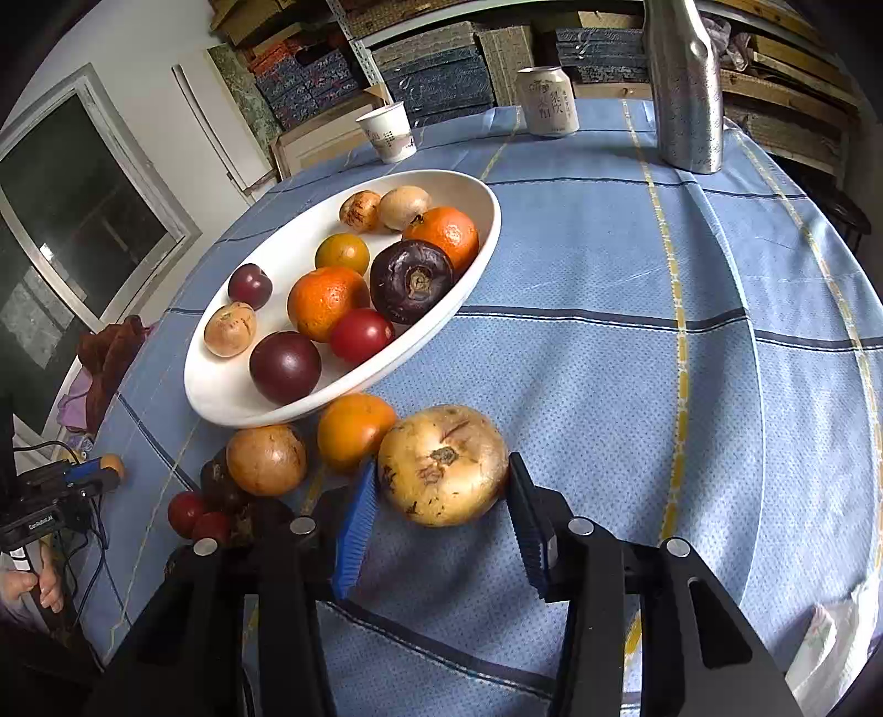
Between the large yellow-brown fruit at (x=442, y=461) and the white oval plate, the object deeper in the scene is the white oval plate.
